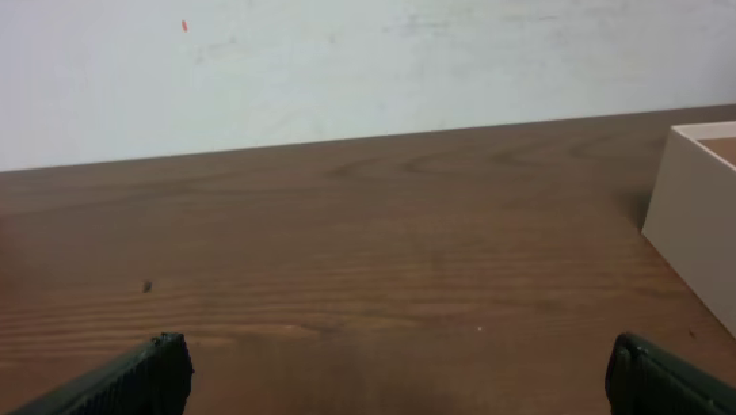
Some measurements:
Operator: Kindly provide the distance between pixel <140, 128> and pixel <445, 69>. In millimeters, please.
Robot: Approximately 412 millimeters.
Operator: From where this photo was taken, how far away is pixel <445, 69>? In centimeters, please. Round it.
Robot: Approximately 57 centimeters.
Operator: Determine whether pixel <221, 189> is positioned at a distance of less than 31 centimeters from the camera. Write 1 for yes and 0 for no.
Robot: 0
